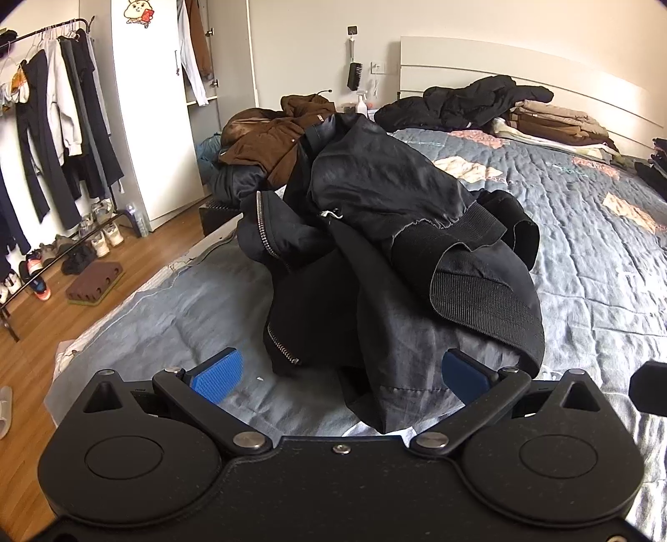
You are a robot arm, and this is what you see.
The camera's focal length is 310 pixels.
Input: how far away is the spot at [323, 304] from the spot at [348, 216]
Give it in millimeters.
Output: 89
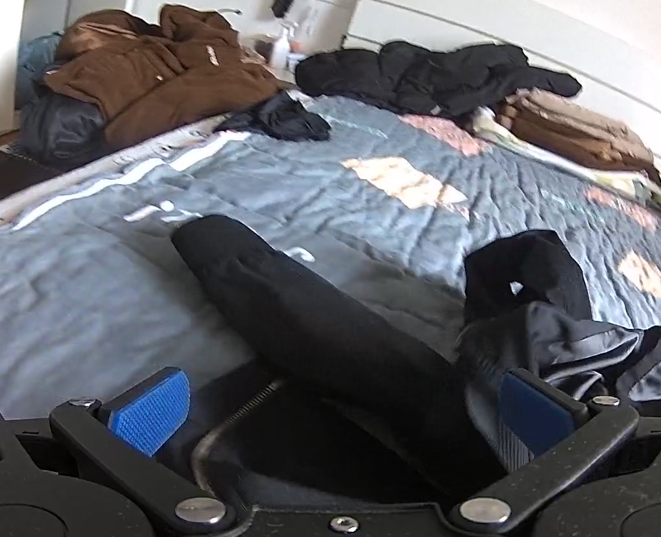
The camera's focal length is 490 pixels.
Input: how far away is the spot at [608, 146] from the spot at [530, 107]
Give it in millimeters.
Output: 272
